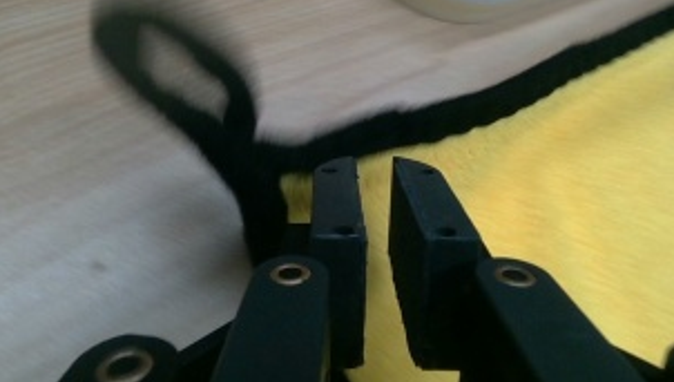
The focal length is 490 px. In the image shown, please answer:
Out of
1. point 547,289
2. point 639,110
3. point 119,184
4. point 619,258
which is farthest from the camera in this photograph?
point 639,110

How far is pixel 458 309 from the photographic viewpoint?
0.077 metres

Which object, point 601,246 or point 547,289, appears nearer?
point 547,289

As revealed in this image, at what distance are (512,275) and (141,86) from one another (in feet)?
0.333

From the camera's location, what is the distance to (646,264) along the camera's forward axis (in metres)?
0.141

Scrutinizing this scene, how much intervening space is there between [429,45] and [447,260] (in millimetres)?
109

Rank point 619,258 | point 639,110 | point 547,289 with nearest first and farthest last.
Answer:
point 547,289 → point 619,258 → point 639,110

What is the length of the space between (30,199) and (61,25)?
57 mm

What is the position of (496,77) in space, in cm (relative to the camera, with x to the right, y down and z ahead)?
(5.4, -3.9, 16.4)

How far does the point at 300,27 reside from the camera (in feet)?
0.513

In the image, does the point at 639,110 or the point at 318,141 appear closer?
the point at 318,141

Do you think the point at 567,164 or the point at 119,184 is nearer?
the point at 119,184

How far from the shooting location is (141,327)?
0.105m

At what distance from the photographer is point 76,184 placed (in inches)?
4.60

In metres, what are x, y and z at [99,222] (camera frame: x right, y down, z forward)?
(-0.056, 0.007, 0.114)

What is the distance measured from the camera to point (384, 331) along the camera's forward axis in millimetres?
115

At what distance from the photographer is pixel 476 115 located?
0.154 meters

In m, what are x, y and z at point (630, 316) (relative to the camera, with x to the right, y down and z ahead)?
(0.078, 0.033, 0.131)

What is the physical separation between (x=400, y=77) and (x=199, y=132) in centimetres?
7.7

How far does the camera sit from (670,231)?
0.148 m

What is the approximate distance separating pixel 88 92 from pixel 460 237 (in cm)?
10.8

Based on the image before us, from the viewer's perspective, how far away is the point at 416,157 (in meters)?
0.142

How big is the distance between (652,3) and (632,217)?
0.114m
